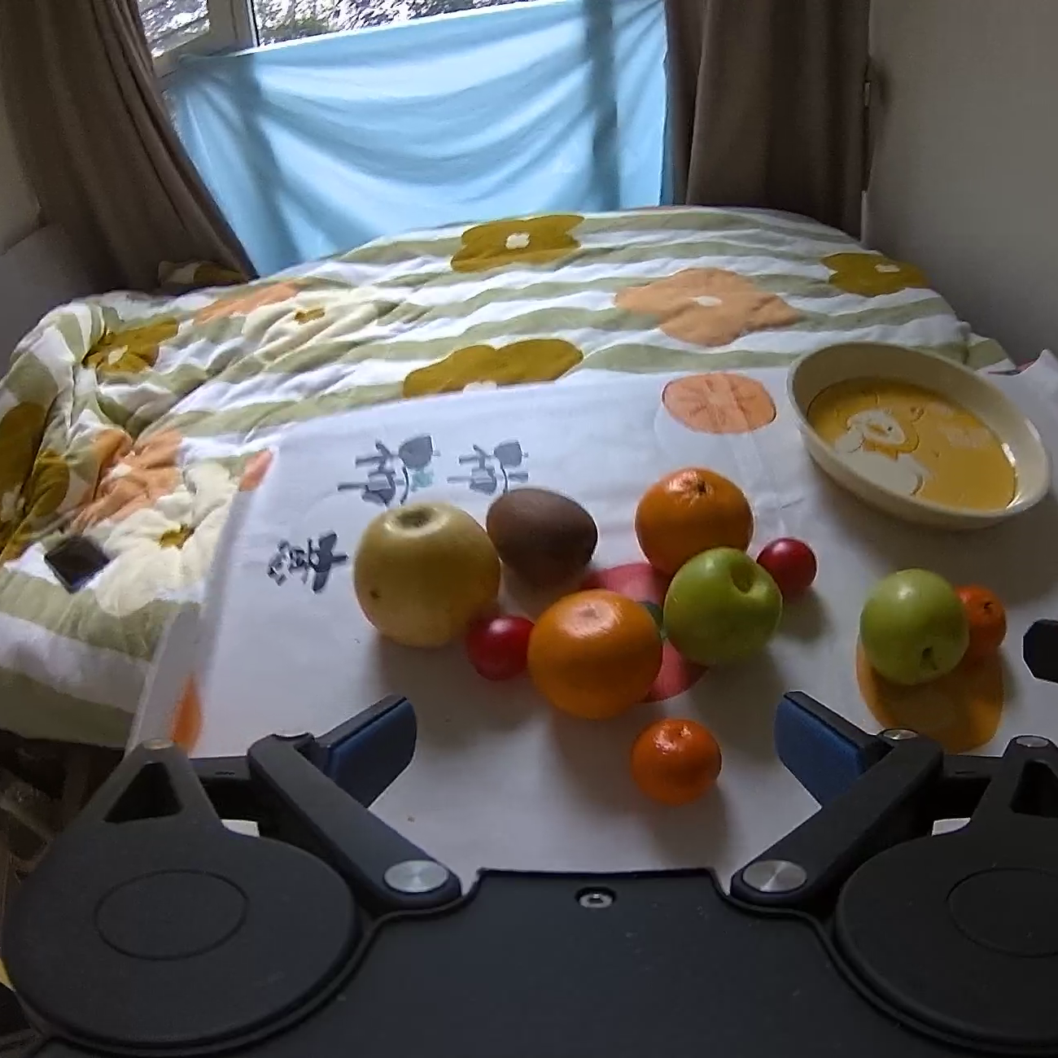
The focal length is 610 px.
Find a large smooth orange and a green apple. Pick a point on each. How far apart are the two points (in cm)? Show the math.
Large smooth orange: at (594, 663), depth ≈ 24.4 cm
Green apple: at (722, 606), depth ≈ 25.3 cm
Offset across the image ≈ 5.8 cm
Depth offset = 25.3 - 24.4 = 0.9 cm
Straight-line distance = √(offset across the image² + depth offset²) = √(5.8² + 0.9²) = 5.9 cm
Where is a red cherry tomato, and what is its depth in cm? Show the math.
Pixel: (500, 647)
Edge pixels: (492, 680), (502, 616)
Size in the image = √((502 - 492)² + (680 - 616)²) = 65 px
Physical size ≈ 3.0 cm
Depth = focal length · physical size / size in the image = 610 · 3.0 / 65 = 28.2 cm
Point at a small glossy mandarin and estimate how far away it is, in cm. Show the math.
Pixel: (675, 761)
Edge pixels: (629, 762), (722, 762)
Size in the image = 722 - 629 = 93 px
Physical size ≈ 3.7 cm
Depth = focal length · physical size / size in the image = 610 · 3.7 / 93 = 24.3 cm
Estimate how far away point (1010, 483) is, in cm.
34.7
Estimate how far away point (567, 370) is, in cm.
78.0
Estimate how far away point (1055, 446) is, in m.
0.388
